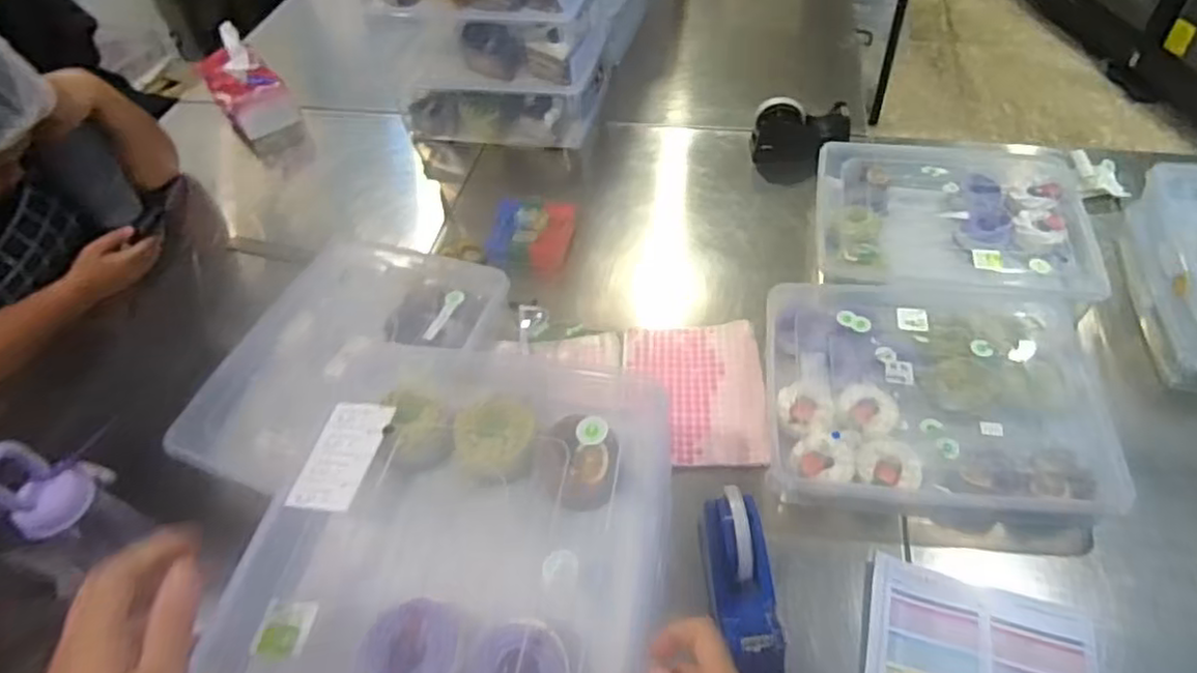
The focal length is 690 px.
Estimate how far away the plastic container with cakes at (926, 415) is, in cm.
82.1
